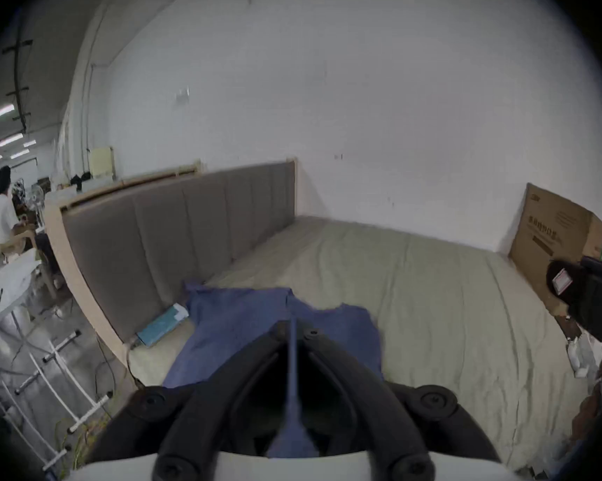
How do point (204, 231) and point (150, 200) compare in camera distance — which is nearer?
point (150, 200)

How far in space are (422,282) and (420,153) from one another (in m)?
0.71

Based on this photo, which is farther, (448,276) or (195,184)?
(448,276)

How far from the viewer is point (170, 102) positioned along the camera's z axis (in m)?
1.28

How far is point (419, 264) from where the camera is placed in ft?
2.46

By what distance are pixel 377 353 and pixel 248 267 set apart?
51.0 cm

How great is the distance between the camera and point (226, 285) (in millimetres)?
604

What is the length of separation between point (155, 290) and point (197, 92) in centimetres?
160.2

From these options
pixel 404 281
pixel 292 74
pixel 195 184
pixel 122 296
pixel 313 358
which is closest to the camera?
pixel 313 358

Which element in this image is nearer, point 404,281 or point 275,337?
point 275,337

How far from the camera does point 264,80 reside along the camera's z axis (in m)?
1.01

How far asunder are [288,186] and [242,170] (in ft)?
1.37

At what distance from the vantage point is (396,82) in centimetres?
77.8

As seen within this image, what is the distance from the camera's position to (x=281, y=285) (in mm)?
616

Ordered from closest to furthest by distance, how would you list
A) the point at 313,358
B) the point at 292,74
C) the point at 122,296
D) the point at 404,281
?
the point at 313,358 → the point at 122,296 → the point at 404,281 → the point at 292,74

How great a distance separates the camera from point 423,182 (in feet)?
3.12

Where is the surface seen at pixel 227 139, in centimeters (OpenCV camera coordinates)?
(-52.7, -73.8, 126.8)

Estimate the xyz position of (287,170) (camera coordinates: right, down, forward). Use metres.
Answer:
(-0.074, -0.382, 1.045)

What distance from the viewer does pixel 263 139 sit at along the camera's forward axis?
1187 mm

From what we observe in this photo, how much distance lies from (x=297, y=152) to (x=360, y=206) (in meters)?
0.51

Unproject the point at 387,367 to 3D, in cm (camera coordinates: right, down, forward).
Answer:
(19.2, 27.7, 35.3)

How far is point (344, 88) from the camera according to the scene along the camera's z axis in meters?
0.89

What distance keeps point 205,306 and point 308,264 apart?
39.6 centimetres
